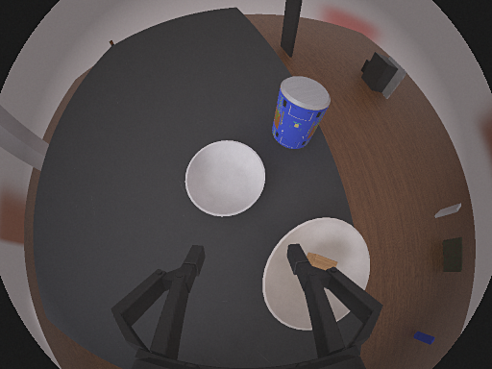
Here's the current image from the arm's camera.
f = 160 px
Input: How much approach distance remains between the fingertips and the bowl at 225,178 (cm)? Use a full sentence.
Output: Measured along the approach axis, the fingertips are short of the bowl at 225,178 by 14.9 centimetres.
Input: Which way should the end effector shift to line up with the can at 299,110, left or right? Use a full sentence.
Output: For alignment with the can at 299,110, the direction of travel is right.
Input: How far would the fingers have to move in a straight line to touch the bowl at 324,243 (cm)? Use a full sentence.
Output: From the end effector fingertips to the bowl at 324,243 it is 16.2 centimetres.
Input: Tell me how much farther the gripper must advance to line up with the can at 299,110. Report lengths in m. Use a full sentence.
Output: The forward offset of the can at 299,110 from the gripper's fingertips along the approach axis is 0.093 metres.
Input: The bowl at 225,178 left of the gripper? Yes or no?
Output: yes
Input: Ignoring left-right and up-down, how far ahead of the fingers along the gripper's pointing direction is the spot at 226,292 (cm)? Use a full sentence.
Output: The along-axis distance from the fingertips to the spot at 226,292 works out to 6.2 centimetres.
